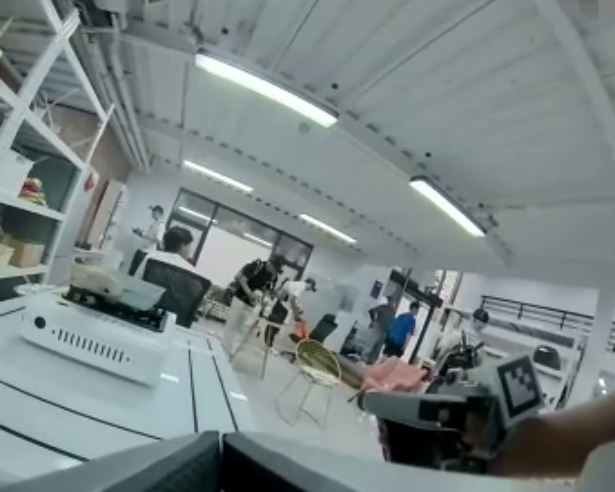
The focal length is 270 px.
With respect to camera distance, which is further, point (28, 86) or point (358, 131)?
point (358, 131)

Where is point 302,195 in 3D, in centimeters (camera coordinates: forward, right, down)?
(485.6, -7.9, -87.4)

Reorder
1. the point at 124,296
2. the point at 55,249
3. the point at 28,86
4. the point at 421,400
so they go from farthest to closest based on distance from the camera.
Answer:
the point at 55,249 > the point at 28,86 > the point at 124,296 > the point at 421,400

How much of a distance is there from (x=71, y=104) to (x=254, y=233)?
3.436m

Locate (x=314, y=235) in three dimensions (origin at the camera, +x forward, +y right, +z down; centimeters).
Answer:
(505.9, 13.3, -19.6)

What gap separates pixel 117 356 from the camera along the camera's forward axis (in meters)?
0.345

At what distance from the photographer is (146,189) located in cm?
429.0

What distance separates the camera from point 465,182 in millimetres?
3120

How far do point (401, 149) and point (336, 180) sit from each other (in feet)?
4.654

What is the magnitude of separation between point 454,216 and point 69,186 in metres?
3.812

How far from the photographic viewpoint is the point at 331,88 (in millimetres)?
2532

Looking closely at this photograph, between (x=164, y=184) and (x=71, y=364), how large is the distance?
477.5cm

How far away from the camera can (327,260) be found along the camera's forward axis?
5100 mm

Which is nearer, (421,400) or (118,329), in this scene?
(421,400)

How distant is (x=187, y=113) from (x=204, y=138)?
0.645 m

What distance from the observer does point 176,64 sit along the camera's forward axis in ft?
8.602

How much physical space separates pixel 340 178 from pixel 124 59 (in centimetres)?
326.7

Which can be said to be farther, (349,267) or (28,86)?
(349,267)

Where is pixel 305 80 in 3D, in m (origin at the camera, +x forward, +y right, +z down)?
(2.522, 0.048, -1.546)

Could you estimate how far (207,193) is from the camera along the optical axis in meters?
4.560

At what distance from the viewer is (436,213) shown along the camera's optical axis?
13.324 ft

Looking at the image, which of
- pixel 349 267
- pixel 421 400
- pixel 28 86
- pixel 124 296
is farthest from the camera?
pixel 349 267

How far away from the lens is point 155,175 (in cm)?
435.7
